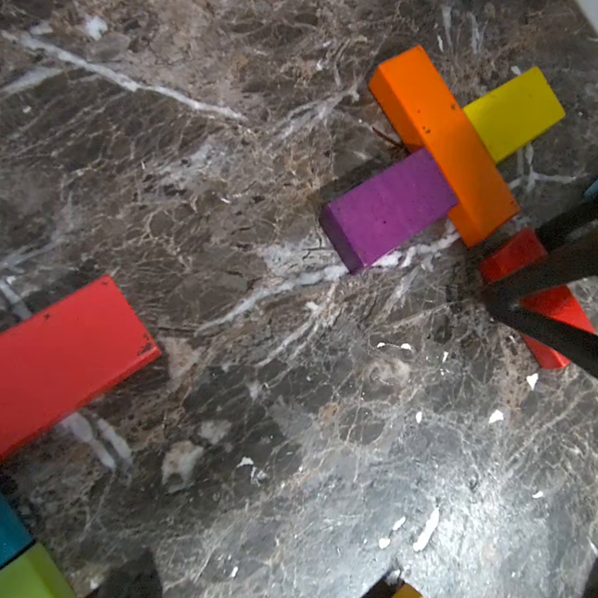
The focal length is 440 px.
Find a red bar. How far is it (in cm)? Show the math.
Location: (10, 388)
Edges: (6, 331), (62, 416)
Apparent span = √((62 − 6)² + (416 − 331)²) = 102 px
True span ≈ 2.9 cm
Distance from the camera = focal length × true span ÷ apparent span = 440 × 2.9 ÷ 102 = 12.5 cm
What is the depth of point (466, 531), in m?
0.190
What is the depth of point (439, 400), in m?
0.197
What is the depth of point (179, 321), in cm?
16.4
